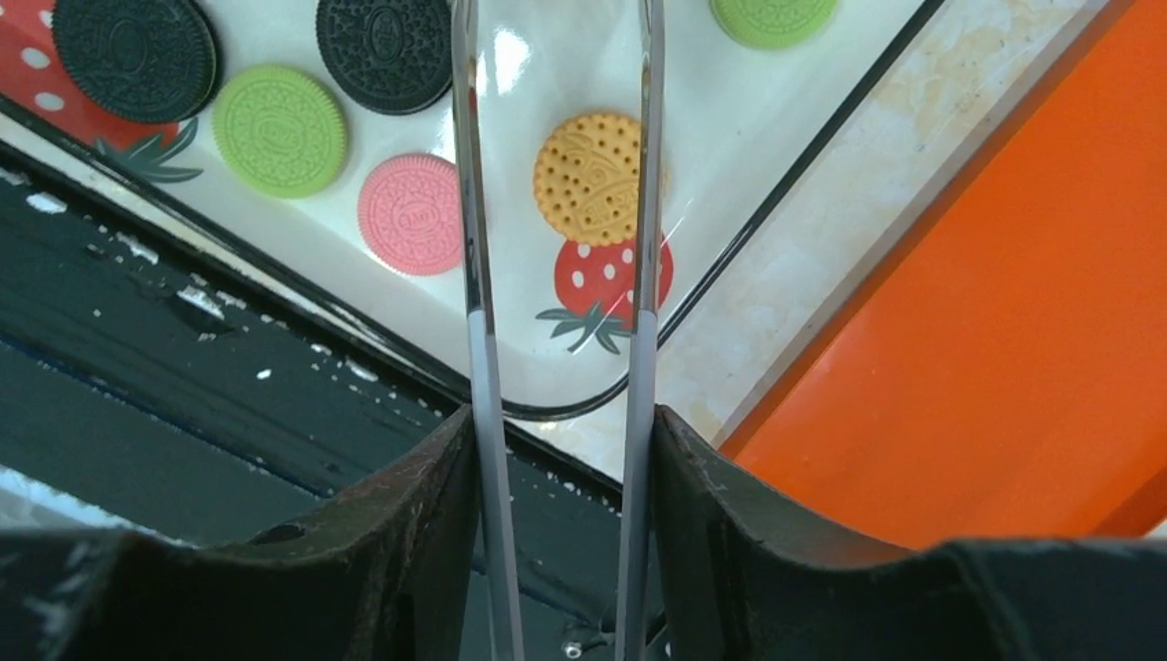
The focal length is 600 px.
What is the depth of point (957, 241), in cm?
24.2
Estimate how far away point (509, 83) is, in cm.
20.9
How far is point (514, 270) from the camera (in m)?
0.232
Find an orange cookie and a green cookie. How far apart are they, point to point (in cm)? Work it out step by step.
Orange cookie: pixel (589, 154), depth ≈ 21.5 cm
Green cookie: pixel (752, 26), depth ≈ 20.5 cm
Gap in the image plane ≈ 7.0 cm
Depth gap = 21.5 − 20.5 = 1.0 cm
Total distance = √(gap in the image plane² + depth gap²) = √(7.0² + 1.0²) = 7.1 cm
